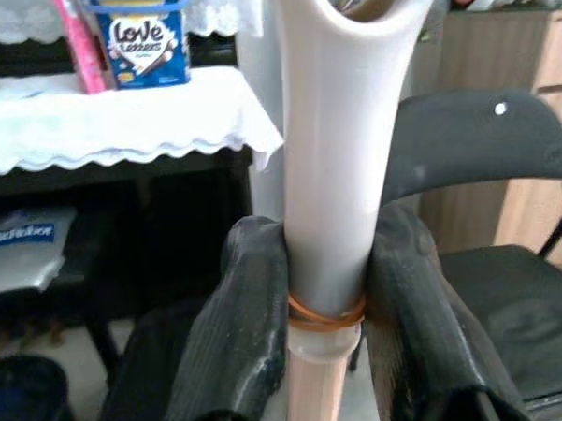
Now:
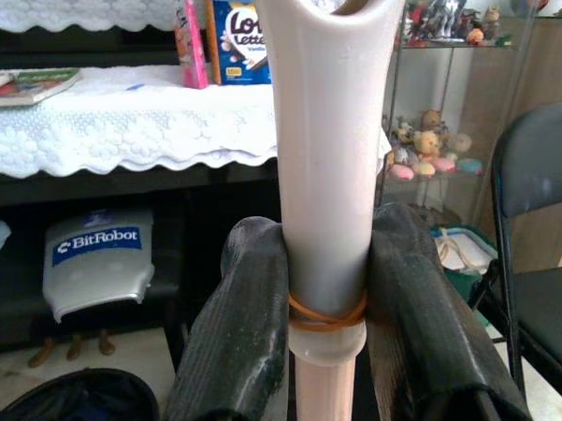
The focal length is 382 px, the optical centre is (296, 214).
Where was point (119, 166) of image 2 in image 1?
[16, 166]
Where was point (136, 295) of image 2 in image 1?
[39, 284]
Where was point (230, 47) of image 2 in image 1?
[118, 55]
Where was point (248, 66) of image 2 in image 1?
[138, 72]
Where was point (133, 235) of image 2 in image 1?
[47, 230]
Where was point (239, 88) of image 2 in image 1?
[134, 92]
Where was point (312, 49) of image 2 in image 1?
moved
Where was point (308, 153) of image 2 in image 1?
moved
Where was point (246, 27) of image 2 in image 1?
[129, 36]
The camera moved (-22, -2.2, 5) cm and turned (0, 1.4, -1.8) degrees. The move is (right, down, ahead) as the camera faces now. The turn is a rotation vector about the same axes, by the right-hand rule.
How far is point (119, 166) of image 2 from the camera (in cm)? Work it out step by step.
Match in image 1: (16, 166)
Lens distortion: small
Corrected for the turn = (16, 166) rotated by (0, -1.4, 1.8) degrees = (3, 156)
Shift in x = 3 - 119 = -116 px
Pixels from centre = 3 - 296 = -293 px
Depth = (focal length × move right - pixels from centre × move ahead) / shift = (382 × (-22) - (-293) × 5) / (-116) = (-8404 - (-1465)) / (-116) = -6939 / (-116) = 59.8 cm
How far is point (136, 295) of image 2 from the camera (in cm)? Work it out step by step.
Match in image 1: (39, 284)
Lens distortion: small
Corrected for the turn = (39, 284) rotated by (0, -1.4, 1.8) degrees = (23, 277)
Shift in x = 23 - 136 = -113 px
Pixels from centre = 23 - 296 = -273 px
Depth = (focal length × move right - pixels from centre × move ahead) / shift = (382 × (-22) - (-273) × 5) / (-113) = (-8404 - (-1365)) / (-113) = -7039 / (-113) = 62.3 cm
